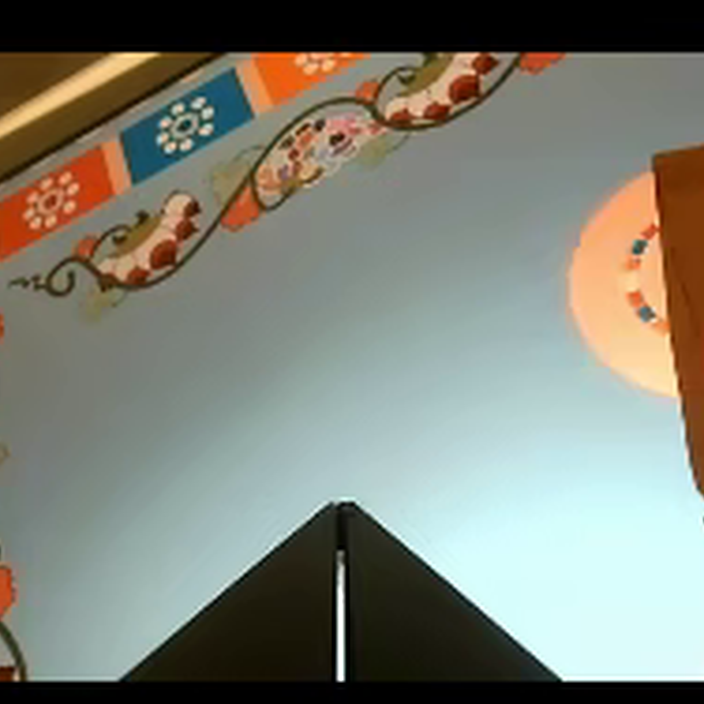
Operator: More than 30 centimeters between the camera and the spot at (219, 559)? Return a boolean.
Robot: true
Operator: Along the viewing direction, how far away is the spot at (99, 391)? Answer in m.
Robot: 0.648 meters
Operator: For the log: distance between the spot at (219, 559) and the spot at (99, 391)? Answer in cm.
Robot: 17.3 centimeters
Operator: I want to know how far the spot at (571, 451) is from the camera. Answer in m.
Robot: 0.504 meters
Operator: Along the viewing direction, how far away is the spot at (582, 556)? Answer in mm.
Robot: 475 millimeters
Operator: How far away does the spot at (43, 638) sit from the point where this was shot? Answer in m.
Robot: 0.570 meters
